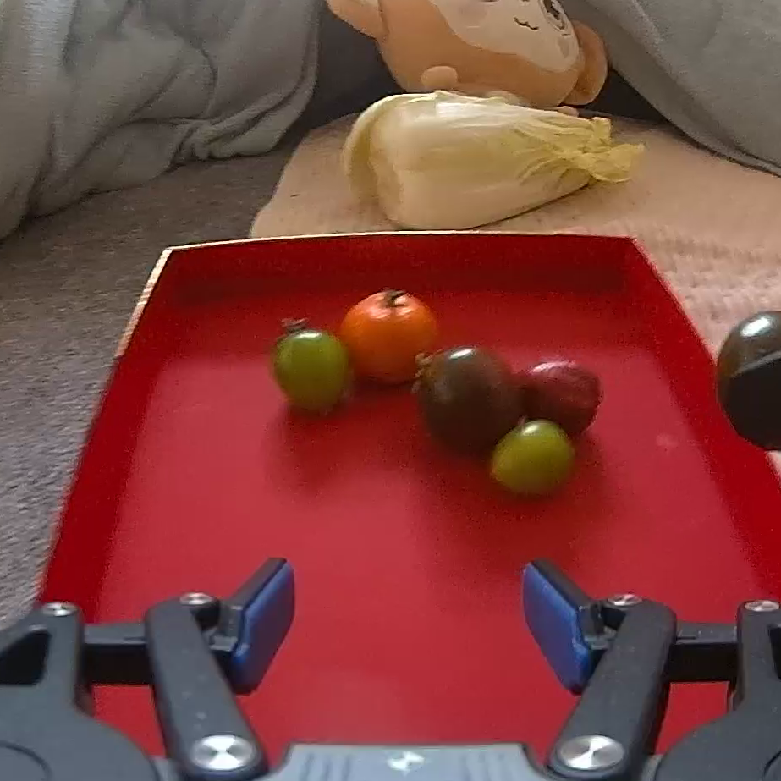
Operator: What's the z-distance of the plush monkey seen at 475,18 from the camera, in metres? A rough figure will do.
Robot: Estimated at 0.38 m.
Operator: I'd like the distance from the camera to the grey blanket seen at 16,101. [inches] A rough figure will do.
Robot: It's 13 in away.
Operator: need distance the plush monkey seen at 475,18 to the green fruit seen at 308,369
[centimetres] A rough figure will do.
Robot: I'd say 31 cm.
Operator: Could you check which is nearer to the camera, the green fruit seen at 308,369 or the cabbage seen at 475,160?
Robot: The green fruit is closest.
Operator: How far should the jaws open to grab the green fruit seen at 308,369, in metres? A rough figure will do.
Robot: 0.03 m or so.
